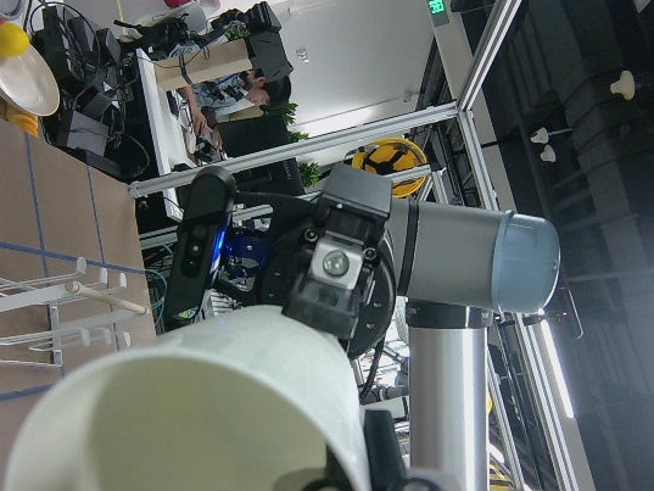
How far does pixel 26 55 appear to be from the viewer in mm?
1116

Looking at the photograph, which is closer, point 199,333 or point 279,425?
point 199,333

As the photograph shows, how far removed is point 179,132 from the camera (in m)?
2.196

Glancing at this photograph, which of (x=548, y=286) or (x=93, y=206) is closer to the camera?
(x=548, y=286)

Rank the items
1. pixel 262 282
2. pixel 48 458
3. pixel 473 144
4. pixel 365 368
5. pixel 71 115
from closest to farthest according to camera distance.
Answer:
pixel 48 458, pixel 262 282, pixel 365 368, pixel 71 115, pixel 473 144

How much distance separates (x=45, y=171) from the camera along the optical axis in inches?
42.76

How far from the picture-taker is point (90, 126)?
1.346m

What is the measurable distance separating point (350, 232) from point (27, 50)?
1170 mm

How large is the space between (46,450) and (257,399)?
0.224 ft

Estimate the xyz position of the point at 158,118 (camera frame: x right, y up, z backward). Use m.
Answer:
(-0.587, 0.442, -1.949)

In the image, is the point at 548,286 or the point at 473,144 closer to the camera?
the point at 548,286

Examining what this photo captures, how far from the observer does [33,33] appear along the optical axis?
49.11 inches

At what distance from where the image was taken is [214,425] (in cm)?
18.7

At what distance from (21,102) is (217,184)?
0.950 metres

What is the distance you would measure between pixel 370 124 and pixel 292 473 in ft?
4.210

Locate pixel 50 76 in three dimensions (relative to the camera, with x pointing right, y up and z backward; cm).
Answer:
(-59.4, 36.4, -119.2)

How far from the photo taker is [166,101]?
2143 millimetres

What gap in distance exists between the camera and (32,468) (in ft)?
0.436

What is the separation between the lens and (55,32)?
1.245 meters

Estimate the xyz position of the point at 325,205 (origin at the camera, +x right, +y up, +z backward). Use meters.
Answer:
(-0.001, 0.016, -0.218)

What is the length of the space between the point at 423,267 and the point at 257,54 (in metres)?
1.962

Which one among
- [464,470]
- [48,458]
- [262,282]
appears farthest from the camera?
[464,470]

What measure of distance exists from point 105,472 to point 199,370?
0.125ft
